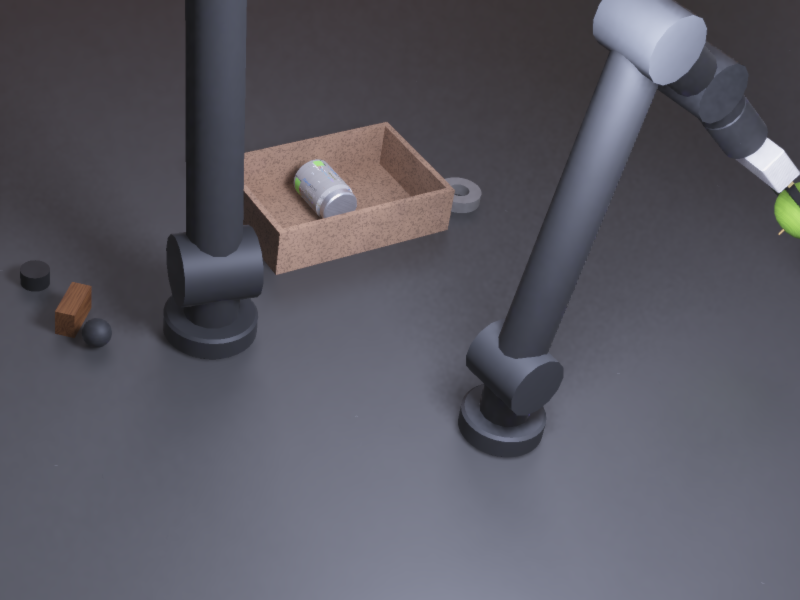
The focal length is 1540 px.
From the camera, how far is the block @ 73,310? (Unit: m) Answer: 2.06m
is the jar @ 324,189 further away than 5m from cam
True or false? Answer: false
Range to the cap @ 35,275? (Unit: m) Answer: 2.13m
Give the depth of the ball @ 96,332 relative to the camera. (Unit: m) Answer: 2.04m
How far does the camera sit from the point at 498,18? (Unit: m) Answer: 2.94m
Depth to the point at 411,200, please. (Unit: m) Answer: 2.30m
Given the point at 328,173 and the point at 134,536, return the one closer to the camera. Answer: the point at 134,536
